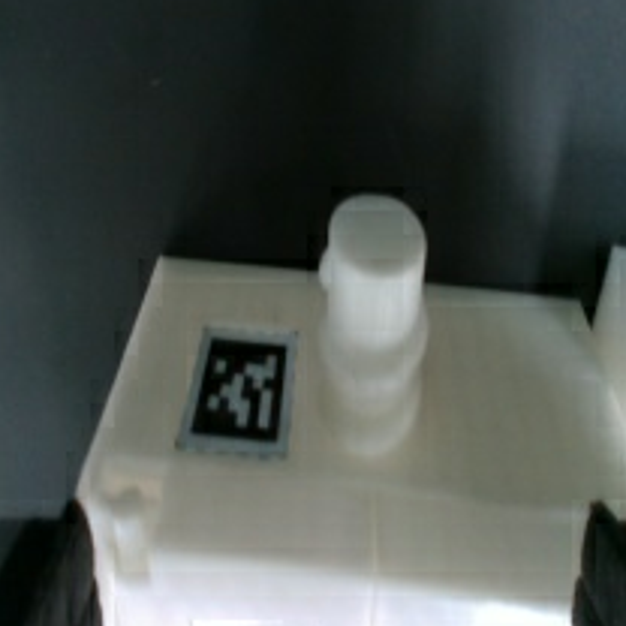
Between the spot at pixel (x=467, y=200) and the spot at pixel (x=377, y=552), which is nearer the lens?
the spot at pixel (x=377, y=552)
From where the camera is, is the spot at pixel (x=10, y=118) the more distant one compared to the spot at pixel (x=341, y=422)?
yes
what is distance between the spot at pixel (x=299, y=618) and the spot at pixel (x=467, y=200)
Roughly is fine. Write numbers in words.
seven centimetres
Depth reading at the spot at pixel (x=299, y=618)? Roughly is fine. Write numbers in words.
nine centimetres
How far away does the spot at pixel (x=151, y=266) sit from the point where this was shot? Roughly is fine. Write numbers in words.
fourteen centimetres
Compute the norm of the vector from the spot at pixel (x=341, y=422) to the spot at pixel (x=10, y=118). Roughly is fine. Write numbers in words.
ten centimetres
